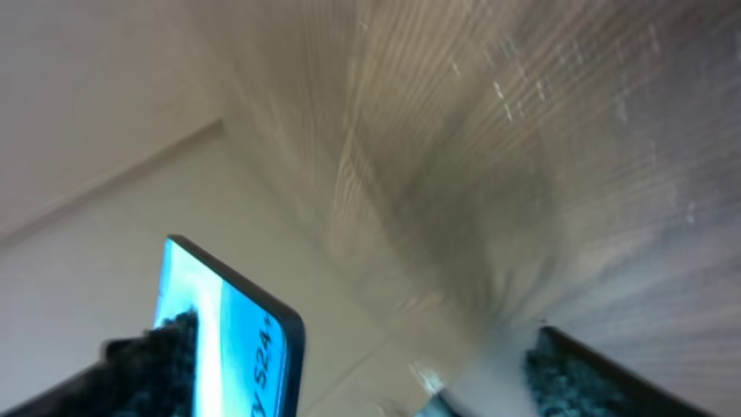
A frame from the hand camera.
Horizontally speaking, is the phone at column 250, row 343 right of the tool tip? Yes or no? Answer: No.
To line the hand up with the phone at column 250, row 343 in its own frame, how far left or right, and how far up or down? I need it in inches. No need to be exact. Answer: 2in to the left / 1in down.
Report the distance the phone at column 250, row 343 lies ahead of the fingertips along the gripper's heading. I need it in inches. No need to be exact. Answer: About 1in.
